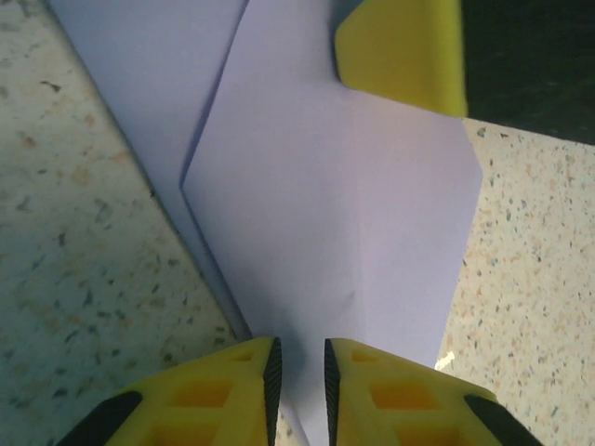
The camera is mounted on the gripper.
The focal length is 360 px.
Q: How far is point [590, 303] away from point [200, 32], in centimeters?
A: 19.7 centimetres
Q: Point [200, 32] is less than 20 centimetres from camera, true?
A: yep
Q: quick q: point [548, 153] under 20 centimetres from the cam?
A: yep
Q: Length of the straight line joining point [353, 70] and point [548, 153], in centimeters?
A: 10.2 centimetres
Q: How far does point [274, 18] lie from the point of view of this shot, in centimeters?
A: 9.4 centimetres
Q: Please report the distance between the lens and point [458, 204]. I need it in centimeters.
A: 12.6 centimetres
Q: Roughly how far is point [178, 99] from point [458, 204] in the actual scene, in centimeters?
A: 9.7 centimetres
